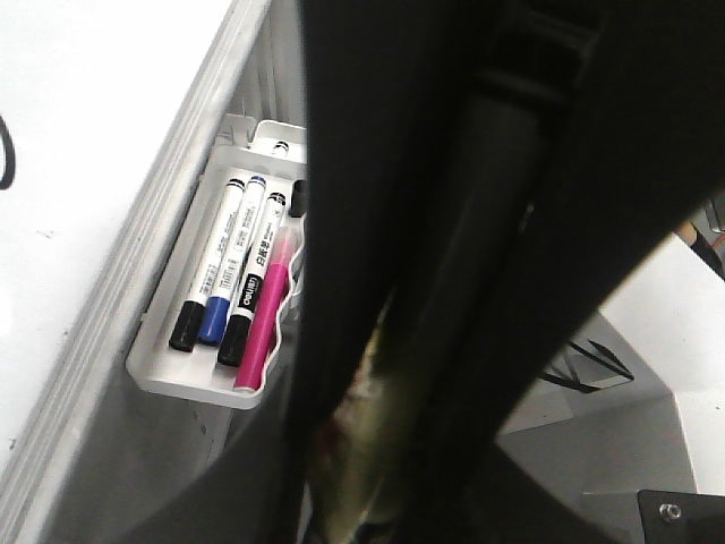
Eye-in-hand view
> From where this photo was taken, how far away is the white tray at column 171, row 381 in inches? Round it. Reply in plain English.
14 inches or so.
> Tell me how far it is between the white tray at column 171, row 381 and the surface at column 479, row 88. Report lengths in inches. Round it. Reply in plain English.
About 13 inches.
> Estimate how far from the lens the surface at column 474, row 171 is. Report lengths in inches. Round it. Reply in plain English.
3 inches from the camera.
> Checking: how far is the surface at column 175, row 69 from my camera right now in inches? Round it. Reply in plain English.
The depth is 10 inches.
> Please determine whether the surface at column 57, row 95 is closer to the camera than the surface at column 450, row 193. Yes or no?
no
